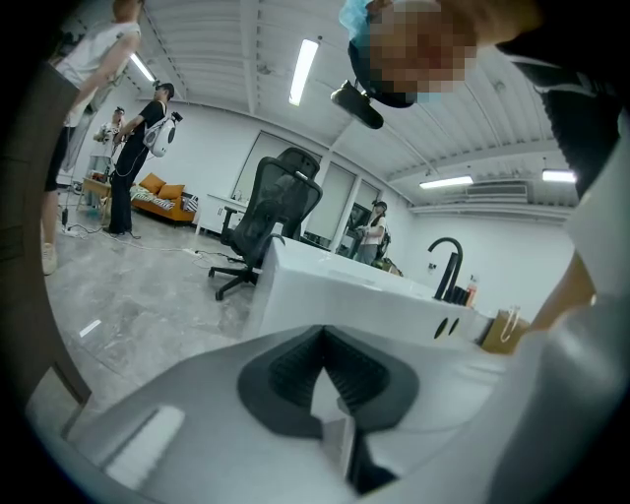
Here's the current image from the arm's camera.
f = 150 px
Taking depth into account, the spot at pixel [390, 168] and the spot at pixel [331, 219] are 1915 mm apart.
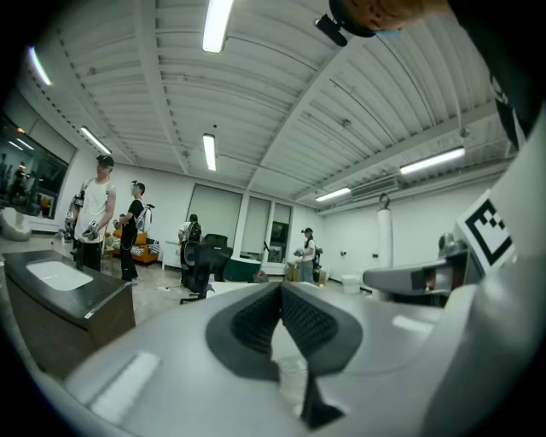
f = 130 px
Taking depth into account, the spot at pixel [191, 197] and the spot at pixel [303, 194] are 3423 mm apart.
